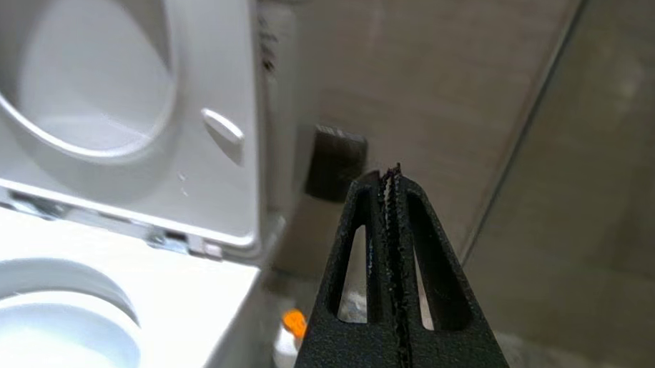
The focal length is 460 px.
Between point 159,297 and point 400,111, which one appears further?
point 400,111

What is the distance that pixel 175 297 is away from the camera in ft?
1.702

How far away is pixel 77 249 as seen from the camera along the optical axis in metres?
0.553

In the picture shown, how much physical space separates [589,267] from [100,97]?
2.694 ft

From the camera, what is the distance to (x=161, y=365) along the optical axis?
0.459m

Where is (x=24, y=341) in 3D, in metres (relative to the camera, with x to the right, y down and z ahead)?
(-0.383, 0.200, 0.582)

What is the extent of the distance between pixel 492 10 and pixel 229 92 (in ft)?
1.275

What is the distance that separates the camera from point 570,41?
598 millimetres

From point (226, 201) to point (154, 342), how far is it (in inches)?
6.48

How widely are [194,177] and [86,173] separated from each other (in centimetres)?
13.3

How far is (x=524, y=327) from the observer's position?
37.37 inches

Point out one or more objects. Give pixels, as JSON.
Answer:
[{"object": "orange-capped bottle", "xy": [290, 341]}]

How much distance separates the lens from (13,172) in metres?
0.554

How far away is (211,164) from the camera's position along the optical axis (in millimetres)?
495

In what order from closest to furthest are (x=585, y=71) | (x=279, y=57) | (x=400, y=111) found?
(x=279, y=57), (x=585, y=71), (x=400, y=111)

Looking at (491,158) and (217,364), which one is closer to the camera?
(217,364)

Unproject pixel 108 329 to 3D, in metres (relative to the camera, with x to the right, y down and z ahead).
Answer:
(-0.274, 0.182, 0.576)

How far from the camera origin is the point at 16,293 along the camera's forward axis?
56.4cm
